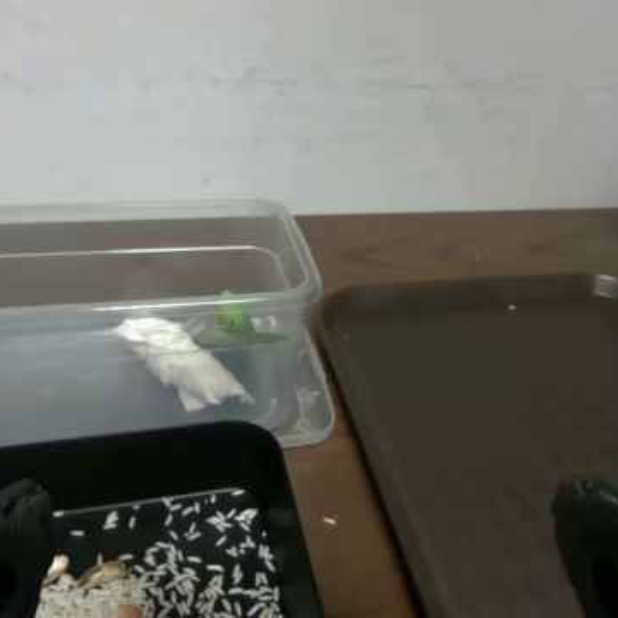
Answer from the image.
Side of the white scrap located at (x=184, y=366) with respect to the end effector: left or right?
left
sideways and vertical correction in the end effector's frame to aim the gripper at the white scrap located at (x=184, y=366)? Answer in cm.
left 6 cm / down 8 cm
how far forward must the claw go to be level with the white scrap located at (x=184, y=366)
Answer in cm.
18 cm
